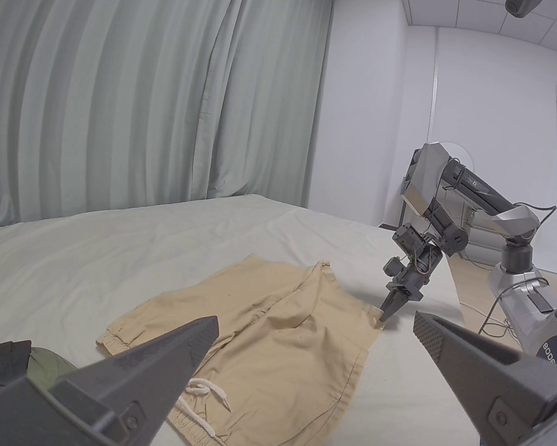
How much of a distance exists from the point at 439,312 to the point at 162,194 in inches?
56.34

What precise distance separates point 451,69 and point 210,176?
2.919 metres

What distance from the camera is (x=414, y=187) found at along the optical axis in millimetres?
415

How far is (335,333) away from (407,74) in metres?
2.922

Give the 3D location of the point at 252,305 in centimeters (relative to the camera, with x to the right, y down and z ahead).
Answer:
(-5.0, 14.9, 37.3)

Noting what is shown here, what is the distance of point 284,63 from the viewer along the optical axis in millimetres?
1523

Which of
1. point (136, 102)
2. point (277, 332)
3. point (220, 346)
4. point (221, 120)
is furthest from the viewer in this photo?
point (221, 120)

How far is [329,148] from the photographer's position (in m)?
2.095

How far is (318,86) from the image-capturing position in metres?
1.983

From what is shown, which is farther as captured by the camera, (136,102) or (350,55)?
(350,55)

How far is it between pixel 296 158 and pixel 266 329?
1941mm

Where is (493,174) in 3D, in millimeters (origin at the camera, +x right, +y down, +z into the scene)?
(2453, -552, 1612)

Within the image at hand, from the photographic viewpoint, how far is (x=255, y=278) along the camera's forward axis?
1.683ft

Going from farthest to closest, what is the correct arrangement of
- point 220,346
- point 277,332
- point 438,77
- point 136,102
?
point 438,77, point 136,102, point 277,332, point 220,346

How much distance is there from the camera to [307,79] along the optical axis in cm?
181.5

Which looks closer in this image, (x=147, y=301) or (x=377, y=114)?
(x=147, y=301)

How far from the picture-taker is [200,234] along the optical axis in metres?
0.815

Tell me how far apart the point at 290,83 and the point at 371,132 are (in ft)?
3.009

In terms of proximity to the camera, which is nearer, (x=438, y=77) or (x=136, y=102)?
(x=136, y=102)

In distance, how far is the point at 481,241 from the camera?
1656mm

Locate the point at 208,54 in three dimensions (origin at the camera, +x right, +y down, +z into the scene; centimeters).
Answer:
(-47.0, -102.5, 106.0)

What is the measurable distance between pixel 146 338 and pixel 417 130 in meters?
2.836

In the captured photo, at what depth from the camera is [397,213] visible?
2.313 meters
